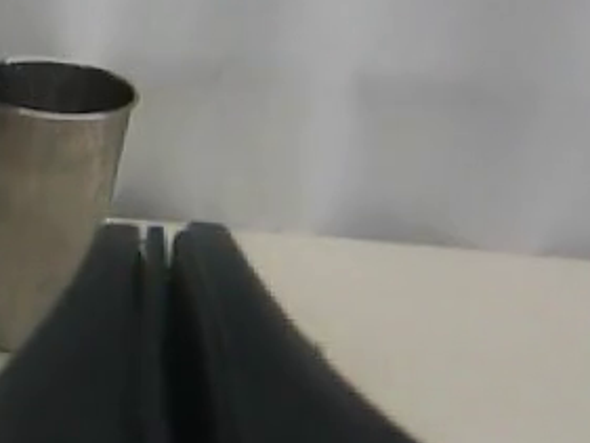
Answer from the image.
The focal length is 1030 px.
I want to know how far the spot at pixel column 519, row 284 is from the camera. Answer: 29.1 inches.
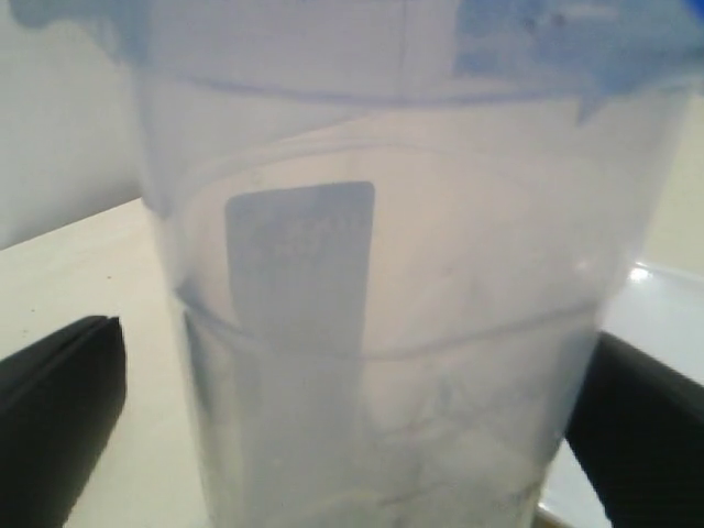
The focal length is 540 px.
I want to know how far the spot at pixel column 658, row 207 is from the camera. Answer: 15.8 inches.
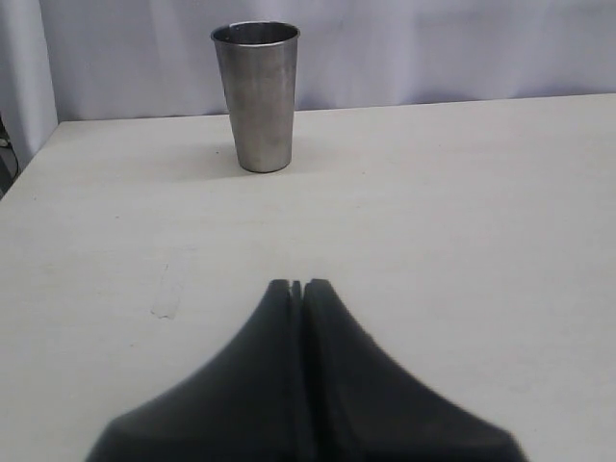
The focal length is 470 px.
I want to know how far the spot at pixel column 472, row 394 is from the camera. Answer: 11.6 inches.
